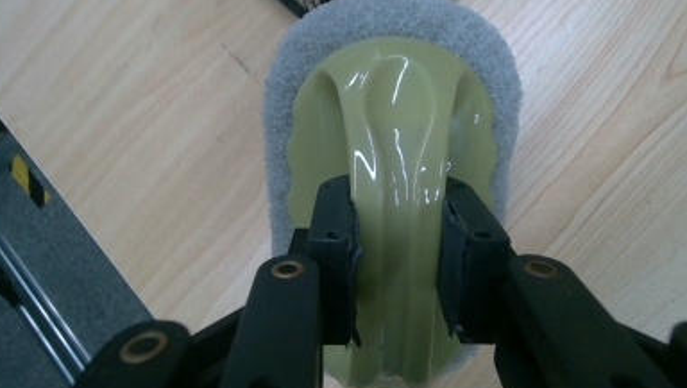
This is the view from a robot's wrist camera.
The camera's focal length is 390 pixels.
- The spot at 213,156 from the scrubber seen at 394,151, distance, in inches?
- Around 7.0 in.
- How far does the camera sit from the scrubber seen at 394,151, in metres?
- Close to 0.089 m.
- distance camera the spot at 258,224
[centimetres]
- It's roughly 22.8 cm from the lens.
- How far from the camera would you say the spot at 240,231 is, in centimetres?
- I'd say 23.1 cm.
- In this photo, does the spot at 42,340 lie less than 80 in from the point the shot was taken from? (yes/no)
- Yes
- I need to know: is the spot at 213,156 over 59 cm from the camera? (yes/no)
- No
